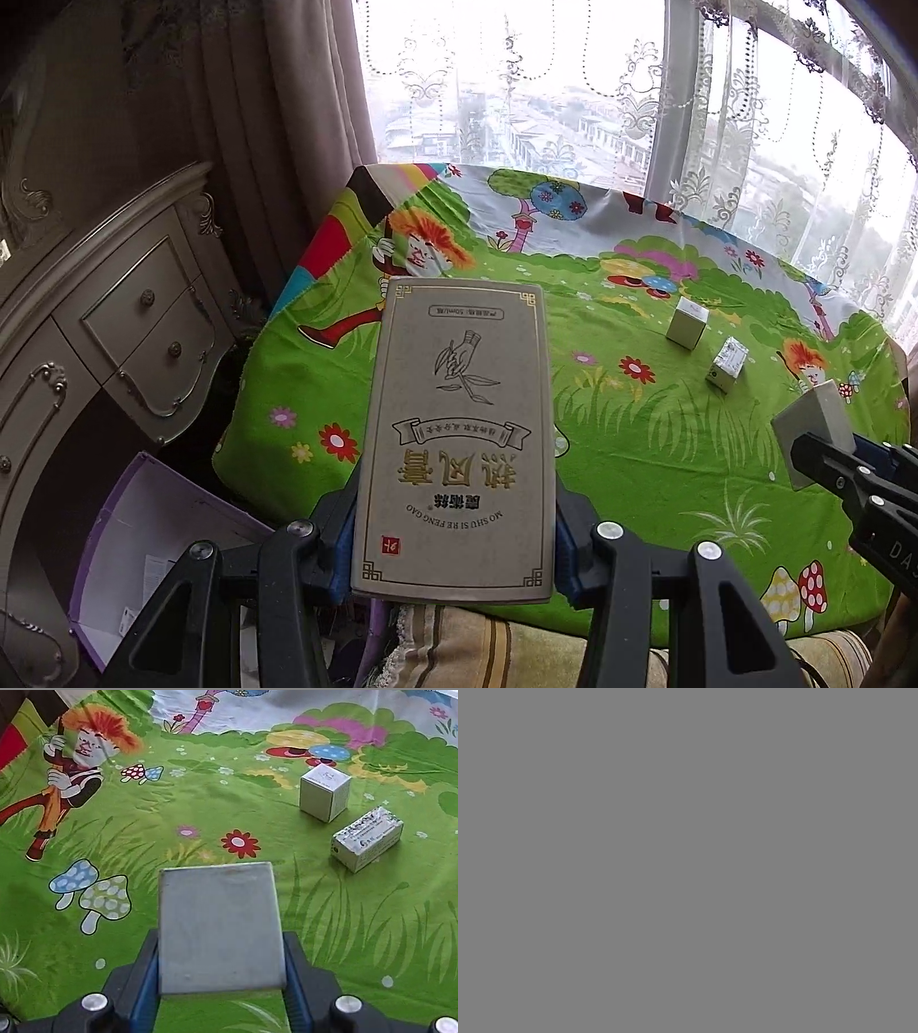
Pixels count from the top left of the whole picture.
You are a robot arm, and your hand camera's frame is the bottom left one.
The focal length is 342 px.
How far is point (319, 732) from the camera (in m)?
0.471
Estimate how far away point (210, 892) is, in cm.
11.0
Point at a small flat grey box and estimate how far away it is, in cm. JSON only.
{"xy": [221, 929], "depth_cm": 10.4}
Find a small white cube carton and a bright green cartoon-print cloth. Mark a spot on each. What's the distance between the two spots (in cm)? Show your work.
Small white cube carton: pixel (324, 793), depth ≈ 32.1 cm
Bright green cartoon-print cloth: pixel (328, 948), depth ≈ 25.2 cm
Difference across the image ≈ 13.3 cm
Depth difference = 32.1 − 25.2 = 6.9 cm
Distance = √(difference across the image² + depth difference²) = √(13.3² + 6.9²) = 15.0 cm
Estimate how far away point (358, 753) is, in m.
0.427
